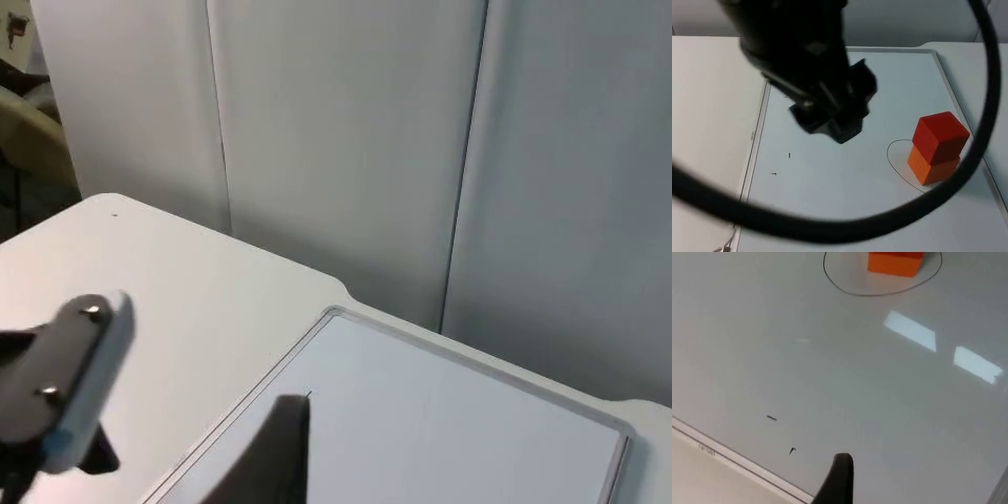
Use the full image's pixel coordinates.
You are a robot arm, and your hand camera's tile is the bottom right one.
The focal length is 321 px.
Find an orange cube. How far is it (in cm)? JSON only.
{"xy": [894, 262], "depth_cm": 33.9}
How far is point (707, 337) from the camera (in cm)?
37.7
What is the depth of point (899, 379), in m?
0.35
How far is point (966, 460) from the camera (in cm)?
34.3
